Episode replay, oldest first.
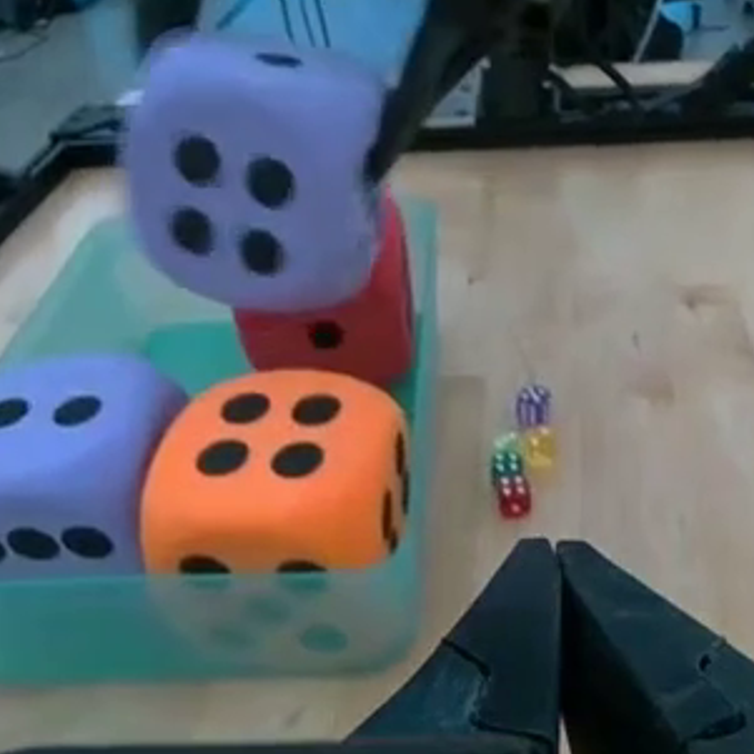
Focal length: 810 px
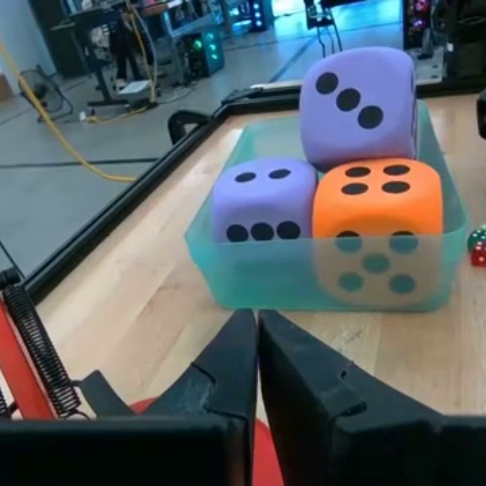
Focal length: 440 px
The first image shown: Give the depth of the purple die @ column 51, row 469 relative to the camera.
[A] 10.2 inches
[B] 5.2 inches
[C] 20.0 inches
A
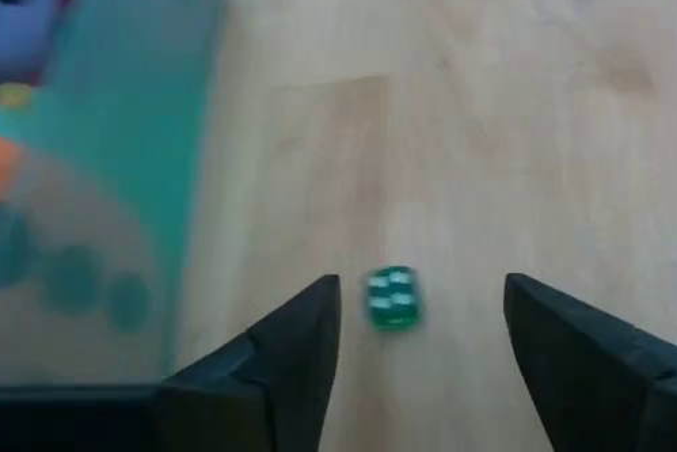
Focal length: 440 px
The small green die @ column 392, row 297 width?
0.6 inches
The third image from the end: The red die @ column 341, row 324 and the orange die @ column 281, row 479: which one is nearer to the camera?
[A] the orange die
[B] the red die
A
